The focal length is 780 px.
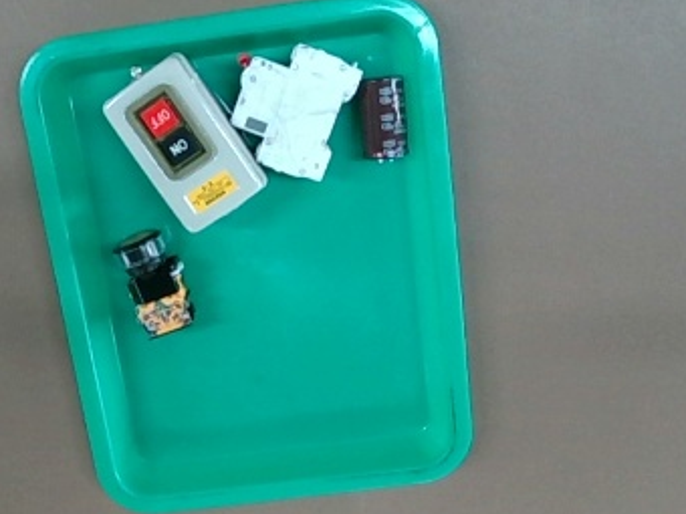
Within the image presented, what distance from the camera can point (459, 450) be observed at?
562mm

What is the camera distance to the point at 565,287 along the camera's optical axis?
0.557 meters

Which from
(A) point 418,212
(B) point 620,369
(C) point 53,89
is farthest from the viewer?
(B) point 620,369

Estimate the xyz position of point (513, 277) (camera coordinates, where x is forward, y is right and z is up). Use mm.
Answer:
(553, 116, -14)

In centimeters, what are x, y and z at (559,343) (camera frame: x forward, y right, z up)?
(56.7, 15.0, -6.1)

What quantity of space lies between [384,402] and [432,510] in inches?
3.79

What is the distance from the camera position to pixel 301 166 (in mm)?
485

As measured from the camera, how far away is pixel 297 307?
0.545m

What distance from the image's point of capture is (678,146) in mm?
540

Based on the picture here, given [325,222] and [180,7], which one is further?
[325,222]

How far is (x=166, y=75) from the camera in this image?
46.6cm

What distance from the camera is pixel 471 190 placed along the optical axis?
536 mm

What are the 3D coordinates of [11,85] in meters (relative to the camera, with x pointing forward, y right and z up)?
(0.496, -0.220, 0.114)

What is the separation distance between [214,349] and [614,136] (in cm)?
30.5

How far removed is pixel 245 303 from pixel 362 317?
8.2 cm

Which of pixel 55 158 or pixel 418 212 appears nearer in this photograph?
pixel 55 158

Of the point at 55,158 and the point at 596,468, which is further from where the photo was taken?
the point at 596,468

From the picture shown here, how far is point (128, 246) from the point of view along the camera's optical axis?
19.63 inches

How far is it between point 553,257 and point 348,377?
16.4cm

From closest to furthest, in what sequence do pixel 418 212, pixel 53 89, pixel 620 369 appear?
pixel 53 89, pixel 418 212, pixel 620 369

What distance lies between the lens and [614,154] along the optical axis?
538mm

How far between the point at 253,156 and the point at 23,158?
0.158 metres

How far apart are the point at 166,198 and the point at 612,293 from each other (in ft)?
1.023
